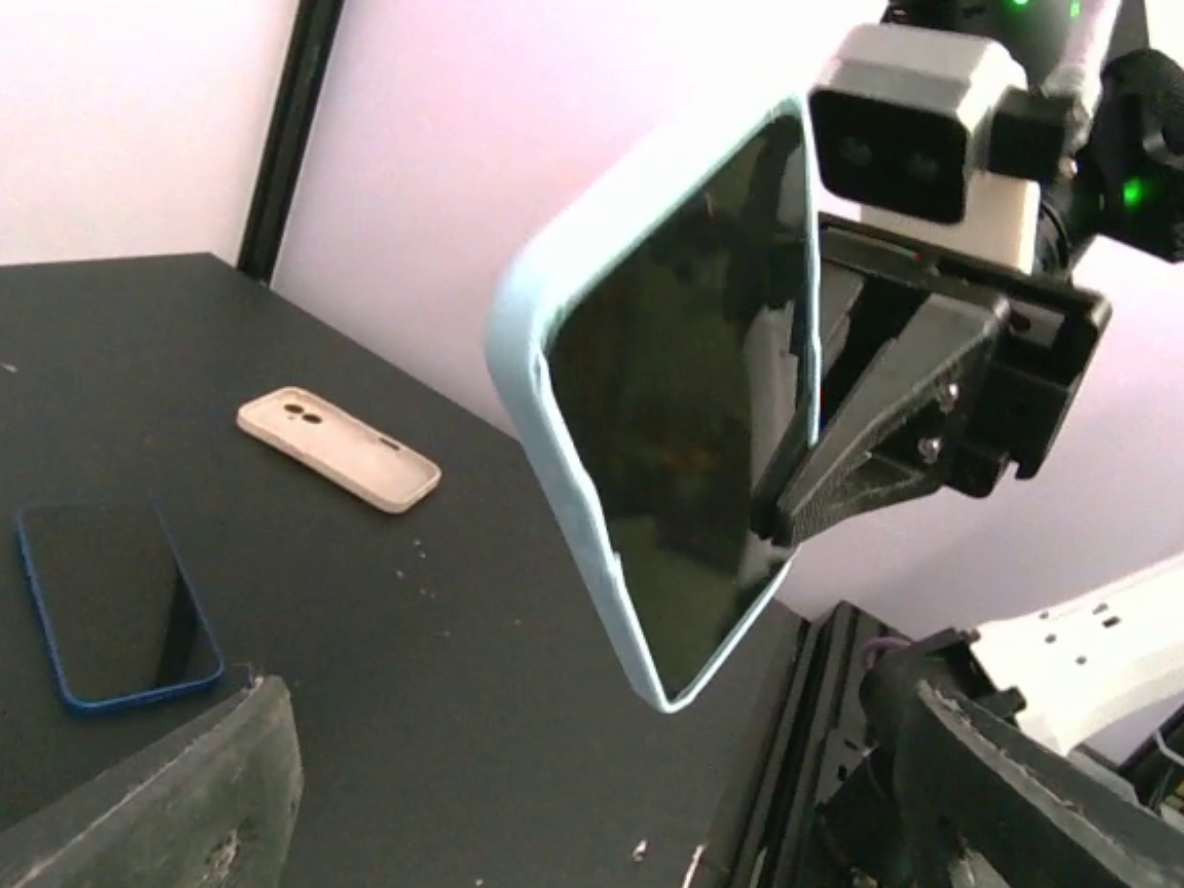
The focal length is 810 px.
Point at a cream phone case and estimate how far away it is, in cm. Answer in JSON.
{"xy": [290, 420], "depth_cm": 63.6}
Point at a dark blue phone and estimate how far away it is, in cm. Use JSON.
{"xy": [130, 642], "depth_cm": 40.8}
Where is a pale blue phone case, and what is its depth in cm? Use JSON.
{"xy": [656, 179], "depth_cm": 12.6}
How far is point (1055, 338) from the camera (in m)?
0.23
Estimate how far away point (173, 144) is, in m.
0.75
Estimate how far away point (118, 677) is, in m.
0.39
